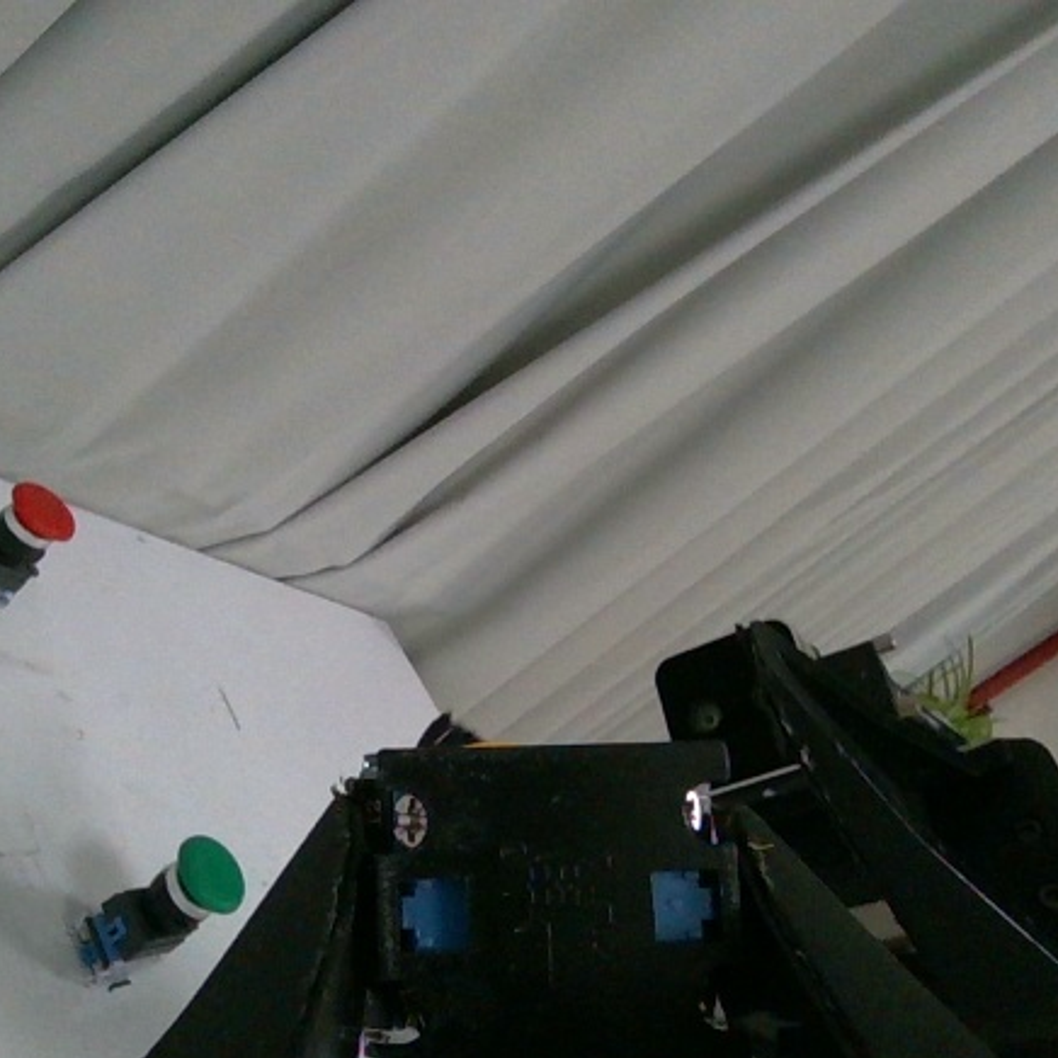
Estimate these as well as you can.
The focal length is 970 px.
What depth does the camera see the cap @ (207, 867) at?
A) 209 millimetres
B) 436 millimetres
B

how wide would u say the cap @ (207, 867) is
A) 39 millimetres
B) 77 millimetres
A

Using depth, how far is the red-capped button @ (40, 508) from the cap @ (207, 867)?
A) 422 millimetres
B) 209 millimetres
B

